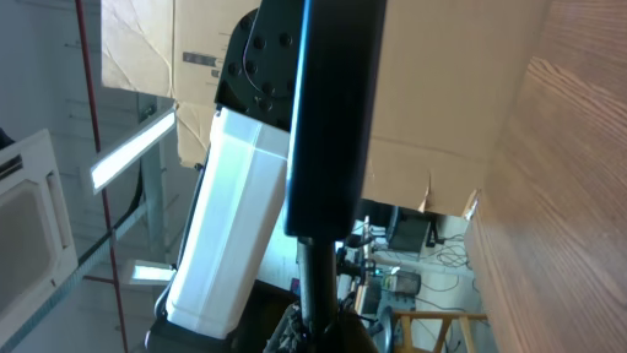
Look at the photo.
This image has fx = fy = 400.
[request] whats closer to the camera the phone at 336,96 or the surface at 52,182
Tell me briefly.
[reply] Looks like the phone at 336,96.
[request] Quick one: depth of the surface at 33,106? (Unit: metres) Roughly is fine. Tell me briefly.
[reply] Looks like 3.3 m.
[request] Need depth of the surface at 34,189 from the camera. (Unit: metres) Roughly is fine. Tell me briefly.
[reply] It's 2.4 m away.
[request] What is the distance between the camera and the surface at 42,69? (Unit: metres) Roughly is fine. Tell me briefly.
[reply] 3.3 m.
